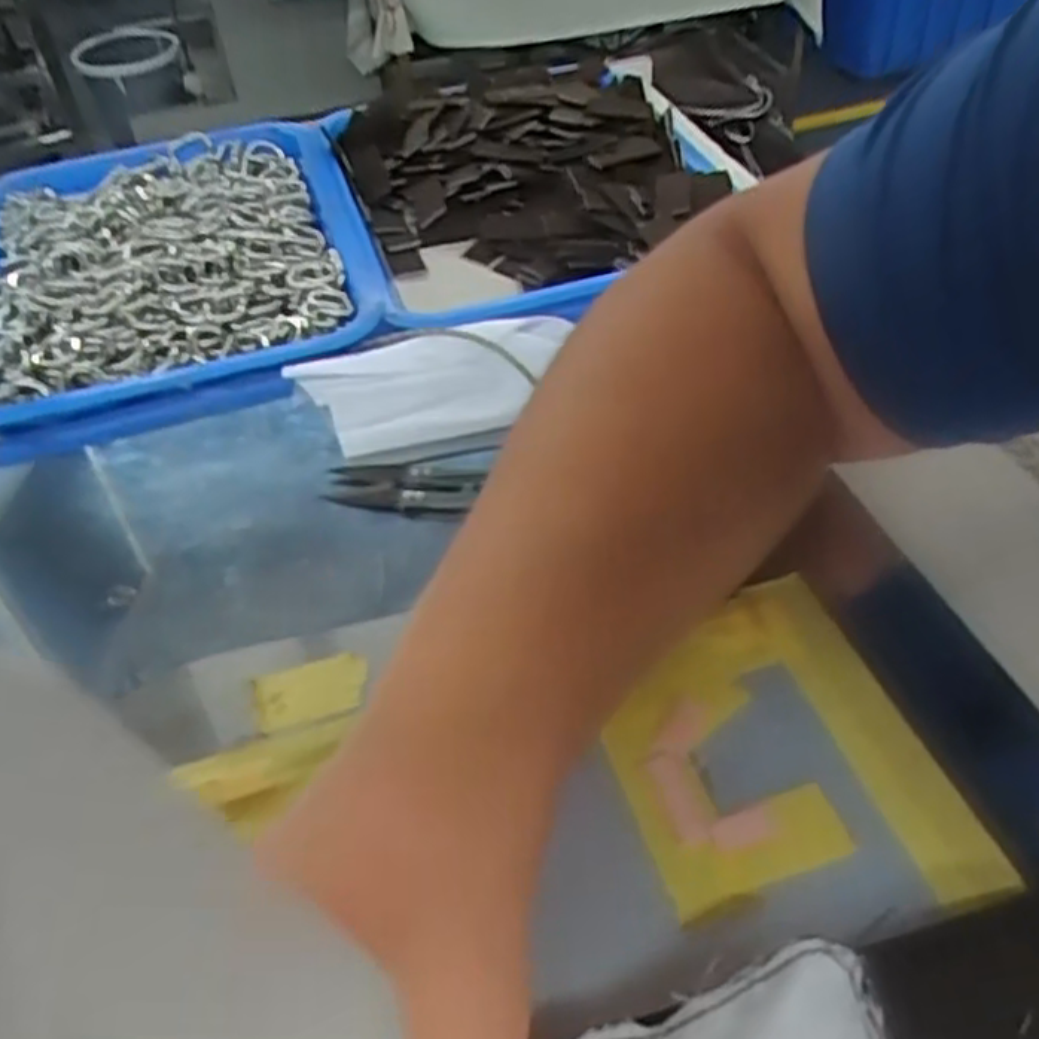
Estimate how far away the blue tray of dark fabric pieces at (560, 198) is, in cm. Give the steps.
Endpoints: (359, 198), (732, 159)
True span: about 23.3 cm
Span in the image = sqrt((732 - 359)^2 + (198 - 159)^2) = 375 px
Focal length: about 950 px
Distance from the camera = focal length * true span / span in the image = 950 * 23.3 / 375 = 59.0 cm
